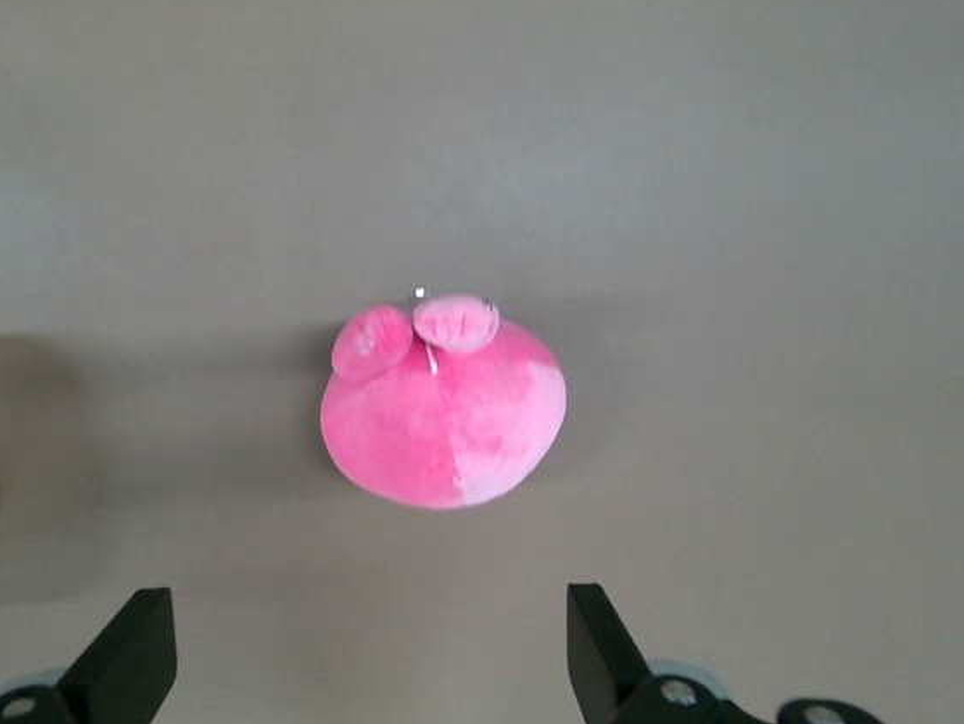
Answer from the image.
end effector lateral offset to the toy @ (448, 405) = right: 36 millimeters
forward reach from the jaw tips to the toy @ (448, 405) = 288 millimeters
